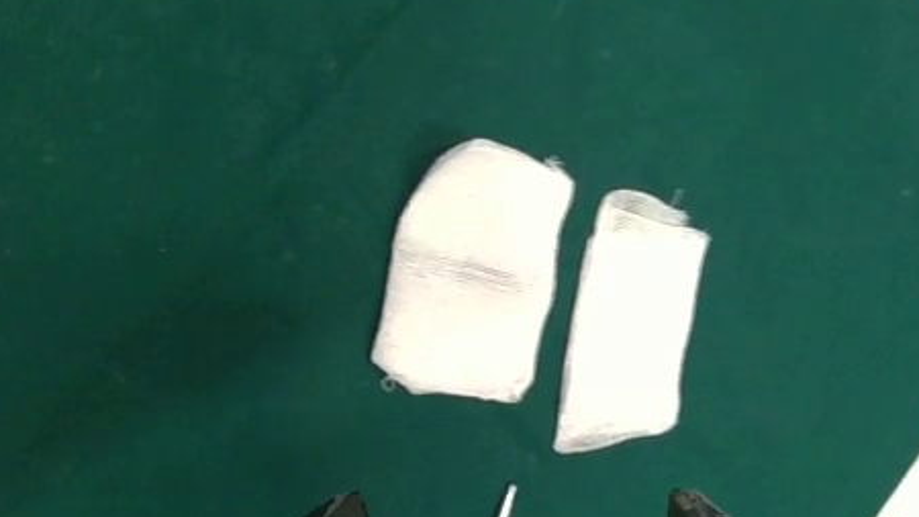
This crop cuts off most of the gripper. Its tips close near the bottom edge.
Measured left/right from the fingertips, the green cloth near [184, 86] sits 6.9 cm left.
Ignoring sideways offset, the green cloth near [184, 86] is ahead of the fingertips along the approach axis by 7.2 cm.
